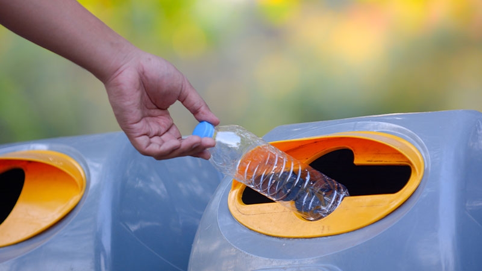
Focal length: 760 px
Q: Tell me if the plastic bottle at (272, 171) is wider than 12 centimeters. Write 1 for yes and 0 for no.
A: 0
Q: Tell me how far it is between the yellow bin lid at (349, 205) and the dark bin opening at (350, 176). Reply in plain English.
A: My estimate is 12.2 centimeters.
Q: What's the depth of the plastic bottle at (272, 171) in this frame? Reply in plain English.
A: 101.2 centimeters from the camera.
Q: Tell me how far into the scene the yellow bin lid at (349, 205) sits, measured from the camera. Reply in plain English.
A: Approximately 88.0 centimeters.
